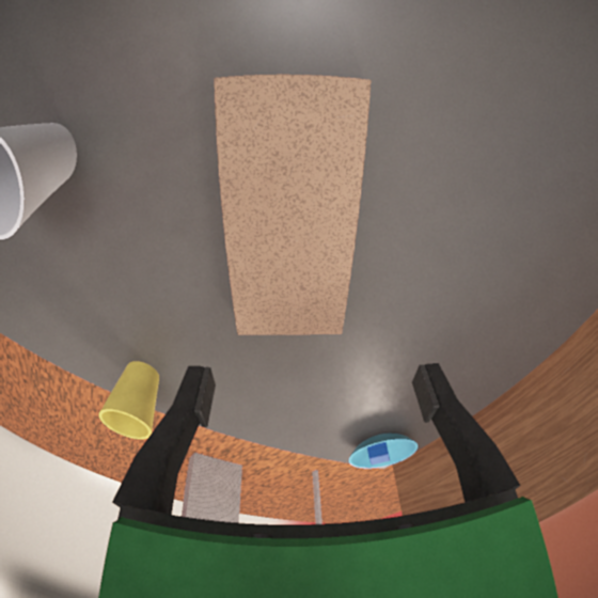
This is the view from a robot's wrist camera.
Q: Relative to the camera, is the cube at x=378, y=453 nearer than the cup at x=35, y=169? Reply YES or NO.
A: NO
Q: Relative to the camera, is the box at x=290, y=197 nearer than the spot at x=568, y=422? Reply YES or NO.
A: YES
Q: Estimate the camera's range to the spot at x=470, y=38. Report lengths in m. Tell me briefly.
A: The camera sees the spot at x=470, y=38 at a depth of 0.15 m.
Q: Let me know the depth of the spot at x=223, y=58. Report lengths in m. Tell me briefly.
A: The range from the camera to the spot at x=223, y=58 is 0.16 m.
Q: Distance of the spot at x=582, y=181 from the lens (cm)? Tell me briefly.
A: From the lens, the spot at x=582, y=181 is about 21 cm away.
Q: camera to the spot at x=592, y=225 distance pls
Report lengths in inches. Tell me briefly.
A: Relative to the camera, the spot at x=592, y=225 sits at a depth of 9 in.
